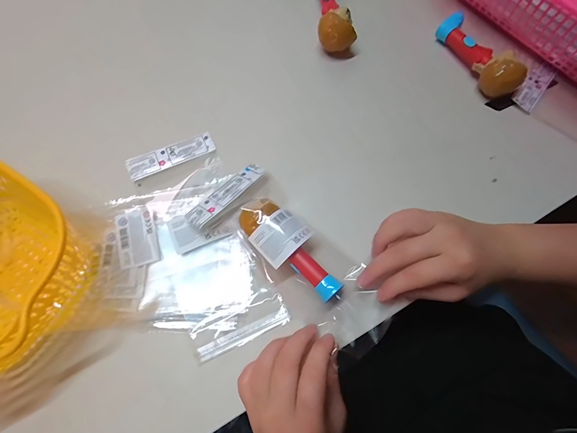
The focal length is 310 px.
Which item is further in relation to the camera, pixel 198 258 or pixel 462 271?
pixel 198 258

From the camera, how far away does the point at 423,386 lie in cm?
66.4

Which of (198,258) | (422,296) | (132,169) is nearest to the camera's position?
(422,296)

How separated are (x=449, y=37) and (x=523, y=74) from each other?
0.105 meters

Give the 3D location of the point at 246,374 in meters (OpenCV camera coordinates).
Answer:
(-0.035, 0.136, 0.258)

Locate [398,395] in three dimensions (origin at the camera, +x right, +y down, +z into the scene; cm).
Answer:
(25.4, 41.4, 67.6)

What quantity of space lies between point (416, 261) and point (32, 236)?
0.391 meters

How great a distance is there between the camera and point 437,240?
259 mm

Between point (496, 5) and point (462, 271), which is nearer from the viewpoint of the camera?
point (462, 271)

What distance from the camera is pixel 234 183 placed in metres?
0.341

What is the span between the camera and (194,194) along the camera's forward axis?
0.347 m

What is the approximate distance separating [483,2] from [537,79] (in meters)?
0.121

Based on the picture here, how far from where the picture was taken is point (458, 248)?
0.826 ft

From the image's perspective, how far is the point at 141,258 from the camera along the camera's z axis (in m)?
0.323

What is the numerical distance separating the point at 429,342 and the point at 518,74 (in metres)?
0.571

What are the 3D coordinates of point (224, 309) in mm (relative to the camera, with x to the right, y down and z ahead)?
(-63, 93, 303)

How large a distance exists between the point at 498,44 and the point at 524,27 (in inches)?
2.16

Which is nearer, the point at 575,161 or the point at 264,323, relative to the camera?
the point at 264,323

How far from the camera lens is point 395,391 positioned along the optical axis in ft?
2.237

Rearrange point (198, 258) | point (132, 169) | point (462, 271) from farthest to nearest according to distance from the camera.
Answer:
point (132, 169) > point (198, 258) > point (462, 271)

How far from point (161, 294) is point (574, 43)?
0.534 meters

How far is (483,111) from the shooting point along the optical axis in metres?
0.386

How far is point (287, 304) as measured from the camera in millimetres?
302
